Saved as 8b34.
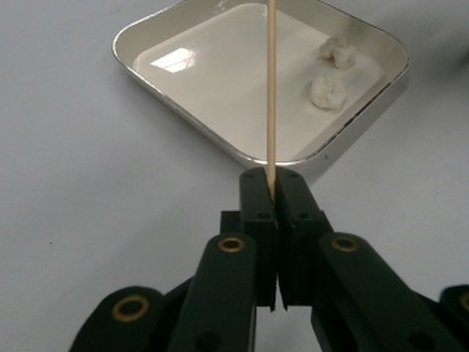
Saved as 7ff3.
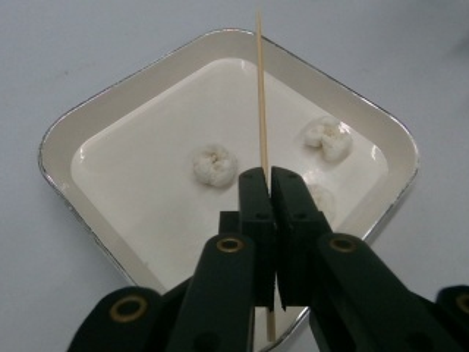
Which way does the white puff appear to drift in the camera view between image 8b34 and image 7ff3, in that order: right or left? left
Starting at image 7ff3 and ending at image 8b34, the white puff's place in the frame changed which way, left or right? right
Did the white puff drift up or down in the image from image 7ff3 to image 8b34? up
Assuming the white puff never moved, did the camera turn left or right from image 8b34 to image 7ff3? right
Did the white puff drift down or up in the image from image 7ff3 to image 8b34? up
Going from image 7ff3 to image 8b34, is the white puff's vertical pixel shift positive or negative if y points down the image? negative
